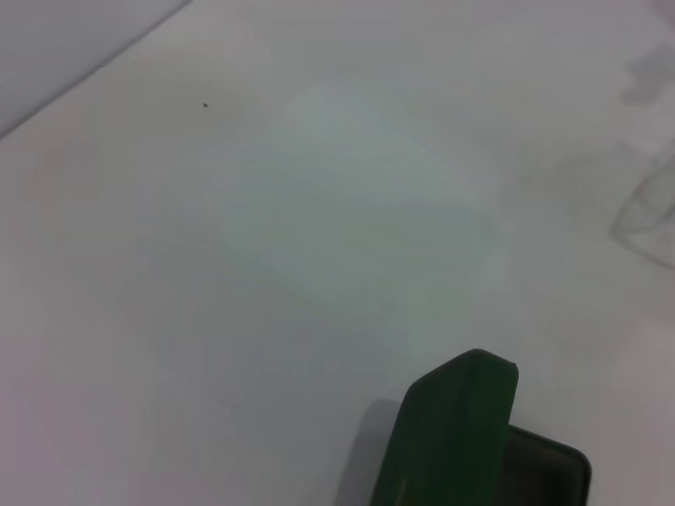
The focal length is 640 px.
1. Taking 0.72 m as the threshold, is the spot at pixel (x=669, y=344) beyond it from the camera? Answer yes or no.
no
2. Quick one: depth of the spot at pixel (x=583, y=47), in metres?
Looks like 0.410 m.
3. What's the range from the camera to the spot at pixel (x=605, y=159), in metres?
Its depth is about 0.362 m.
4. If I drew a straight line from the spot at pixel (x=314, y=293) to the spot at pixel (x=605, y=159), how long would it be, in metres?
Best guess: 0.183 m.
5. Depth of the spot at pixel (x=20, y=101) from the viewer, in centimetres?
The spot at pixel (x=20, y=101) sits about 36.3 cm away.
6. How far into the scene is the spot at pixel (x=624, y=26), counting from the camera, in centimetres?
The depth is 42.2 cm.
